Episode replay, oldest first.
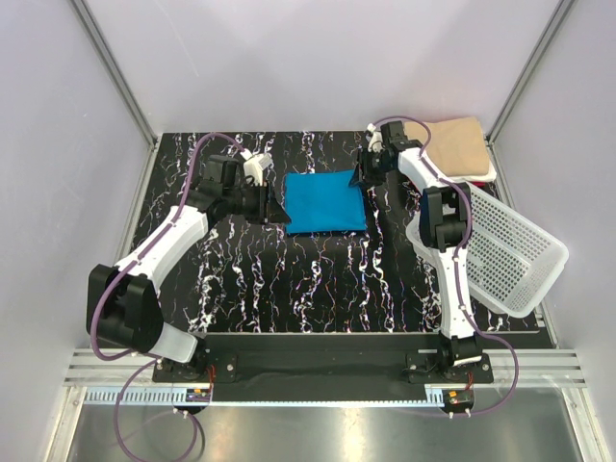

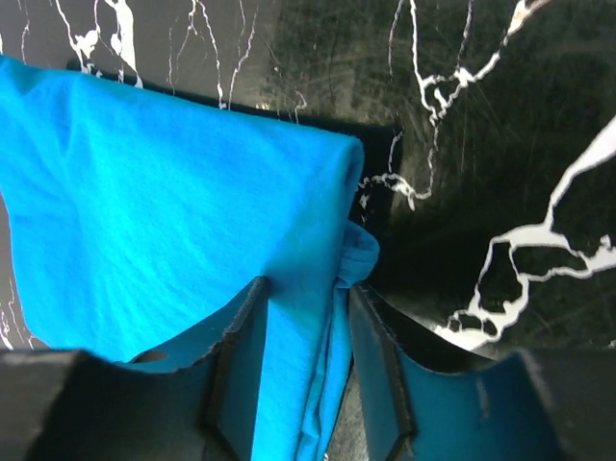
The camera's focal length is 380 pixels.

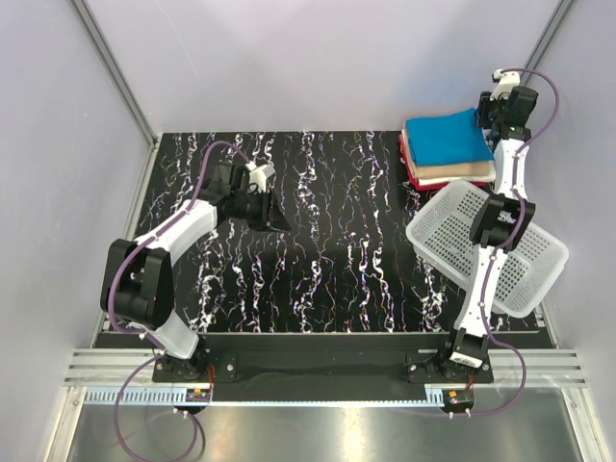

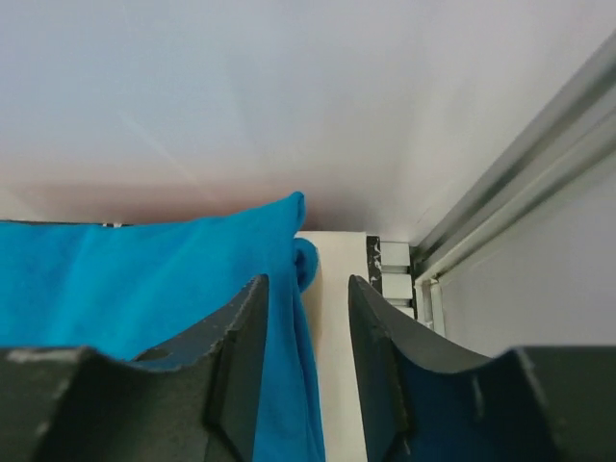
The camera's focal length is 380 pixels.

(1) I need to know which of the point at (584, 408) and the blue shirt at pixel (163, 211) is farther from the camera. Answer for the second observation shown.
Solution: blue shirt at pixel (163, 211)
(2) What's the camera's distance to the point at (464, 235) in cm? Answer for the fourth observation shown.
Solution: 26.6
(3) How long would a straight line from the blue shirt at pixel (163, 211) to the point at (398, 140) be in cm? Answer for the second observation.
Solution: 10.1
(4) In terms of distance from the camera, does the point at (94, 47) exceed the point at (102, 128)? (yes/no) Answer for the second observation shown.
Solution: yes
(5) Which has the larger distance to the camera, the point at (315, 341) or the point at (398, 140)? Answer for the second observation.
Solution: point at (315, 341)
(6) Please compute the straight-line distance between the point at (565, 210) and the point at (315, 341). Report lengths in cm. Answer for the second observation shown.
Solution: 9.5
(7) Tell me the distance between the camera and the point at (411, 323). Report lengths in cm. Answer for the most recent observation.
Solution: 9.6
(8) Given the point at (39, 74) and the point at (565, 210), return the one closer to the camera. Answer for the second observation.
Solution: point at (565, 210)
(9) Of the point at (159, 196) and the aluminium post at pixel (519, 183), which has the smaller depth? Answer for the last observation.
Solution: aluminium post at pixel (519, 183)
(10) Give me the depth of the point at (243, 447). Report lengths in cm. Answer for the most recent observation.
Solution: 9.8
